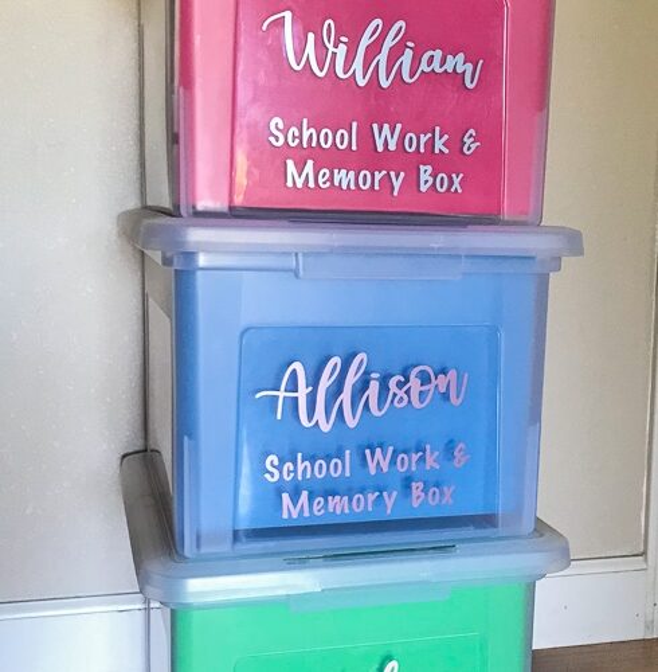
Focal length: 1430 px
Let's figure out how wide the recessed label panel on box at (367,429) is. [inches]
8.4 in

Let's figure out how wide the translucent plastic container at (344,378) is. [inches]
12.6 in

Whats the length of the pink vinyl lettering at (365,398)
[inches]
6.8 in

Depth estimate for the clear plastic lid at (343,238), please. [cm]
113.7 cm

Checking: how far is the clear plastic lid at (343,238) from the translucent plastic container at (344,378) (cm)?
11.5 cm

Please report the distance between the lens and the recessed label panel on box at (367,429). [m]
1.177 m

